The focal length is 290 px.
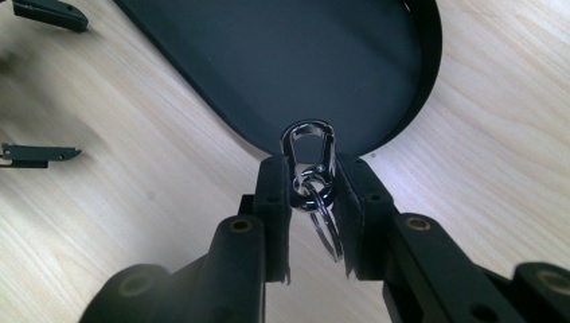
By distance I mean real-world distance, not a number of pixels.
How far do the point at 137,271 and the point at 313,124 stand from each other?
8.1cm

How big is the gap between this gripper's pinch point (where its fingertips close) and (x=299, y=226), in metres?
0.102

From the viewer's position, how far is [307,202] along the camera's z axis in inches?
4.12

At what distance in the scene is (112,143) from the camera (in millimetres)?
217

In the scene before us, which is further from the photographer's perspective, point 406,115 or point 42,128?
point 42,128

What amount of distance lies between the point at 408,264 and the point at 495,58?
0.695 feet

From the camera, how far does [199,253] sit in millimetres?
209

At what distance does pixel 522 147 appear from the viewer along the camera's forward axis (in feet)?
0.666

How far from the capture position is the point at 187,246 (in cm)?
21.0

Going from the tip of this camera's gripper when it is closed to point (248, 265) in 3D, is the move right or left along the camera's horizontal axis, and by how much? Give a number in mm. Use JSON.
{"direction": "left", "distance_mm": 16}

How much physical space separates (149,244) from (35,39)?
7.10 inches

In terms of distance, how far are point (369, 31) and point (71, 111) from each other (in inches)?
8.97

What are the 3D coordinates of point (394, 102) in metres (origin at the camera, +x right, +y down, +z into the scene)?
(0.077, -0.041, 0.205)

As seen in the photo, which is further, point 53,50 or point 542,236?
point 53,50

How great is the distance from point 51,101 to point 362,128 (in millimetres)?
234

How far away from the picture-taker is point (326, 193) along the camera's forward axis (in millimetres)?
107

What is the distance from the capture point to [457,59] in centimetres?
20.7

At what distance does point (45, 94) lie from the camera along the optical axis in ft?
0.727

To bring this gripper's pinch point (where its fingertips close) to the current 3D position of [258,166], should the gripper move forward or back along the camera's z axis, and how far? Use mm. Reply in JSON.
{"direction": "forward", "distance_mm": 98}

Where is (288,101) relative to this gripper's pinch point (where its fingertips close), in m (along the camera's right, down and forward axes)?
(-0.006, -0.049, 0.097)

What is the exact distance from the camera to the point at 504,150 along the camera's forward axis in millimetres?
204

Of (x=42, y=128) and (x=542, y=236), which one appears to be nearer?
(x=542, y=236)

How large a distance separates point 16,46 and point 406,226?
30.0 centimetres

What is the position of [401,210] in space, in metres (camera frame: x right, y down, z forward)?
(0.082, 0.035, 0.204)

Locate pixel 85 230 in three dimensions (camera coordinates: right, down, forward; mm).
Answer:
(-147, 51, 214)
